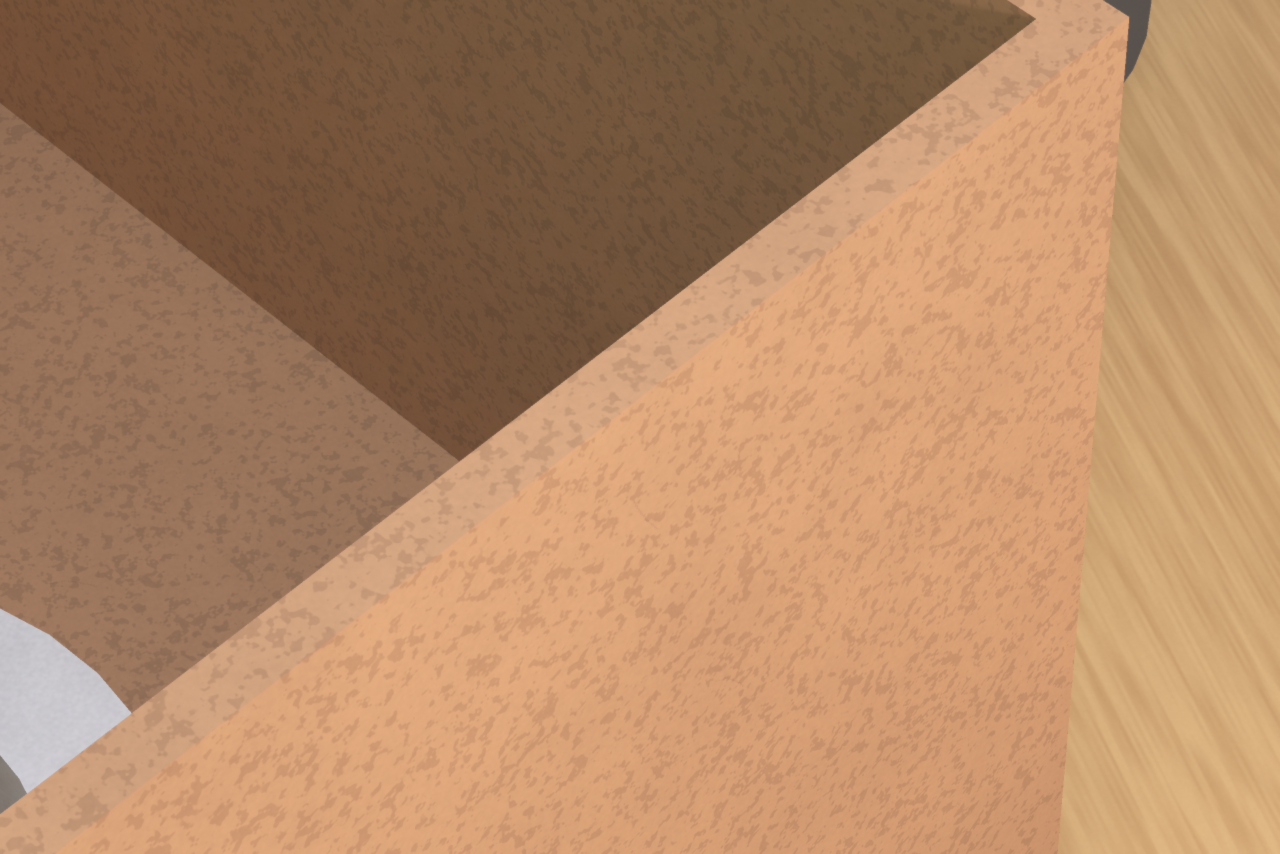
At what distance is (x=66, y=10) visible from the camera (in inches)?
25.22

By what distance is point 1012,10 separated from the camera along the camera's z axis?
453 millimetres

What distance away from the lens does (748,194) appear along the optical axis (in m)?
0.519

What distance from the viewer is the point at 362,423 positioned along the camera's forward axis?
635mm

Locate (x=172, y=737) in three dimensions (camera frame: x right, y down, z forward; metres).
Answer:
(-0.045, 0.030, 0.392)

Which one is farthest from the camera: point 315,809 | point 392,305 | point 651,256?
point 392,305

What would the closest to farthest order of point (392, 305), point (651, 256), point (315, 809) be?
point (315, 809), point (651, 256), point (392, 305)

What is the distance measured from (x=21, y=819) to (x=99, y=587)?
0.231 m

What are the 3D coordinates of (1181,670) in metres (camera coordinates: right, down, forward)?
(0.080, 0.036, 0.604)

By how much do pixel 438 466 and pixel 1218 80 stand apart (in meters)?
0.151

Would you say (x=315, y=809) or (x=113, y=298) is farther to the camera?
(x=113, y=298)

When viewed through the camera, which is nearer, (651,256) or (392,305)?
(651,256)

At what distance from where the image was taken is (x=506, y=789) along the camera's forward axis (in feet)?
1.454

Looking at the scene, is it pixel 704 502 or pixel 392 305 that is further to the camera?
pixel 392 305

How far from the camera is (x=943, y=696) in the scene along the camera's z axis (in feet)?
1.693

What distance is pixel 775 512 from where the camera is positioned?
45.4cm

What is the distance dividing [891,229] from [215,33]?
194 millimetres

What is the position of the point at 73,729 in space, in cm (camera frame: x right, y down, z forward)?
(-7.4, 4.0, 54.0)

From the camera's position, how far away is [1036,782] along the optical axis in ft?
1.821

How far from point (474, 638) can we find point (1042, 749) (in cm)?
15.0

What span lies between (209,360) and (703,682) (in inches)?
7.83

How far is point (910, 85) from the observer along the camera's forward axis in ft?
1.565

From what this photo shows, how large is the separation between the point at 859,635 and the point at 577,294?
98mm
